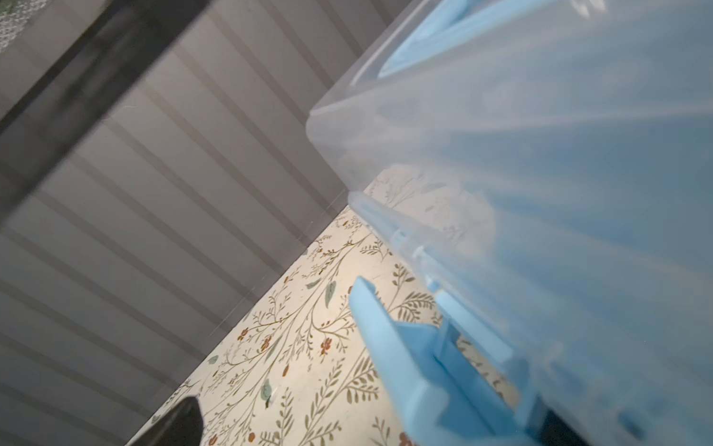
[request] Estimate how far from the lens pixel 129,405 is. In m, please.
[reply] About 0.467 m
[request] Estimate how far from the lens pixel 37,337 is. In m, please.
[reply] About 0.413 m
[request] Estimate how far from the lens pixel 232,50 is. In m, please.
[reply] About 0.397 m
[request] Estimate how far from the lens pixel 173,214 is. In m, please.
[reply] About 0.423 m
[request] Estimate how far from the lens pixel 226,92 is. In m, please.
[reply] About 0.407 m
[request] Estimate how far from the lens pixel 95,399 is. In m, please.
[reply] About 0.452 m
